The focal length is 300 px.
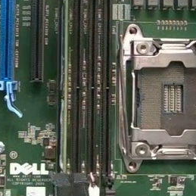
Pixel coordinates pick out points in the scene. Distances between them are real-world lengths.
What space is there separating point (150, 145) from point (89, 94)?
55mm

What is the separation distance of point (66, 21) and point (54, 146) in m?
0.09

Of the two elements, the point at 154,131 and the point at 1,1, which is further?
the point at 154,131

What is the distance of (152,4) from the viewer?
0.21 m

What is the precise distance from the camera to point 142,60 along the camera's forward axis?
0.687 ft

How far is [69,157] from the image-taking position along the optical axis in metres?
0.21

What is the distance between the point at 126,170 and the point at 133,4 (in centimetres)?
11.7

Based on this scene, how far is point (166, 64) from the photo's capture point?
0.694ft

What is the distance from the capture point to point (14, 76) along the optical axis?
7.99 inches

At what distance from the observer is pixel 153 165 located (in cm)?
22.2

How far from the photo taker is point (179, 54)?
21.4 centimetres

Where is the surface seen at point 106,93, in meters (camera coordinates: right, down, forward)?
(0.005, -0.003, 0.212)

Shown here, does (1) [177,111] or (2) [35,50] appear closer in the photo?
(2) [35,50]

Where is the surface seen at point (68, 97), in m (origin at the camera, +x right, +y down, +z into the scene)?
(-0.021, -0.001, 0.207)

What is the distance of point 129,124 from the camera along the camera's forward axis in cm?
21.6

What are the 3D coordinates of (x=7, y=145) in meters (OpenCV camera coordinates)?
(-0.063, 0.033, 0.205)

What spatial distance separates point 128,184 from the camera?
220 millimetres

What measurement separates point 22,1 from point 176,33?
113 millimetres

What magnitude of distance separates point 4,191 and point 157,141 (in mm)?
111

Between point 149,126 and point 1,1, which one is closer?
point 1,1

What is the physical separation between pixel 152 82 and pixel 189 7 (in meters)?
0.06
